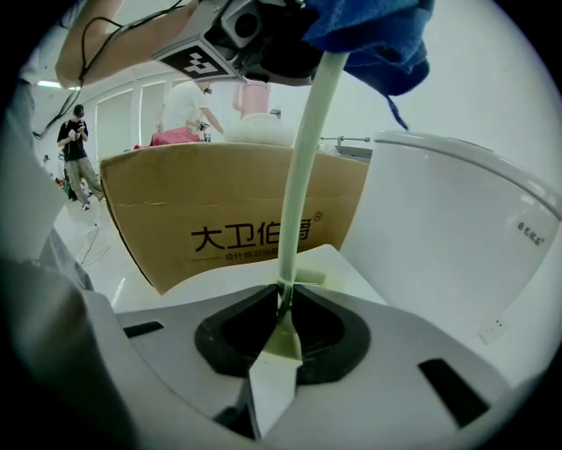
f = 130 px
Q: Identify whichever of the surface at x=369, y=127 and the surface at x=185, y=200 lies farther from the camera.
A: surface at x=369, y=127
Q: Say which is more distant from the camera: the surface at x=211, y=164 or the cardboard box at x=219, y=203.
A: cardboard box at x=219, y=203
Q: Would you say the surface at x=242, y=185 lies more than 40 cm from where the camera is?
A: Nope
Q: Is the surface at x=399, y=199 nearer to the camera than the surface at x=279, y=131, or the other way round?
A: surface at x=399, y=199
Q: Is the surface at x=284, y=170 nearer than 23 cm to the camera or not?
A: Nope
